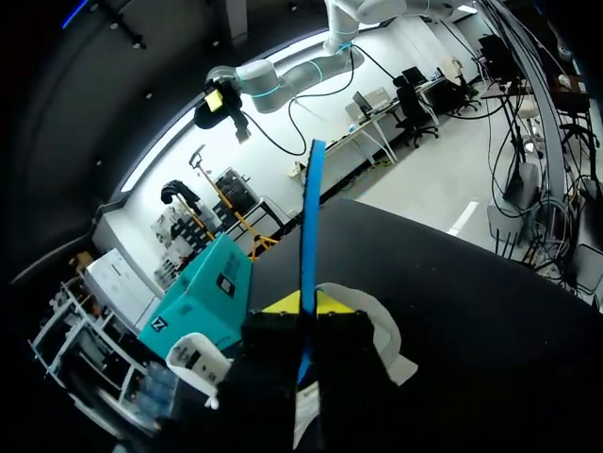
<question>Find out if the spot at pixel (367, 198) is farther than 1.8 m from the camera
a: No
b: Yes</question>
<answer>b</answer>
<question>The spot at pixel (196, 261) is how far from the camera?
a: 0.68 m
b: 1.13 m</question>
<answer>a</answer>
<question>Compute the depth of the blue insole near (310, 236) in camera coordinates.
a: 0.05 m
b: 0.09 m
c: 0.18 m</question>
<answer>b</answer>
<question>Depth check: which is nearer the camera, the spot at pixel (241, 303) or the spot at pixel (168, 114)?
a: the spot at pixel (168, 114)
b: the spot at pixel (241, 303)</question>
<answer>b</answer>
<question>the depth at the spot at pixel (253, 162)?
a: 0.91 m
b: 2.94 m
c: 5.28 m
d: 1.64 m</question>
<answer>b</answer>
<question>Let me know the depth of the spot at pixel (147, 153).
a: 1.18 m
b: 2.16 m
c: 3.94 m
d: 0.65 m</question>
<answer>b</answer>
